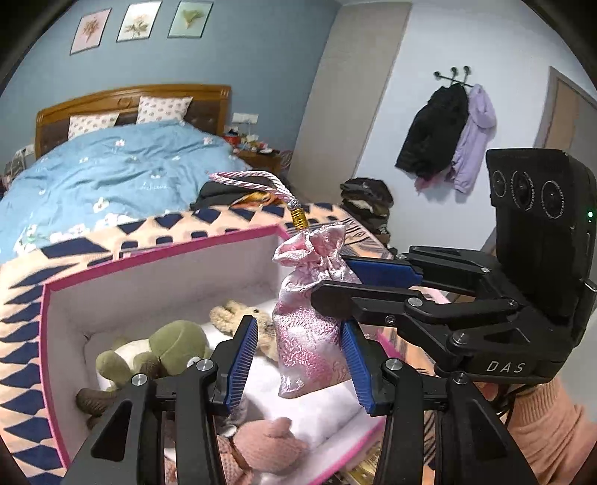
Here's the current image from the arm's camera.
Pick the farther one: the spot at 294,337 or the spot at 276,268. the spot at 276,268
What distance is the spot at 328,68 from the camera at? 160.3 cm
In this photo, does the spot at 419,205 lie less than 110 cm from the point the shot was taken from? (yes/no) no
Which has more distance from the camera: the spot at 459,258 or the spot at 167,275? the spot at 167,275
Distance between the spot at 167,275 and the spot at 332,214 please 46.0 cm
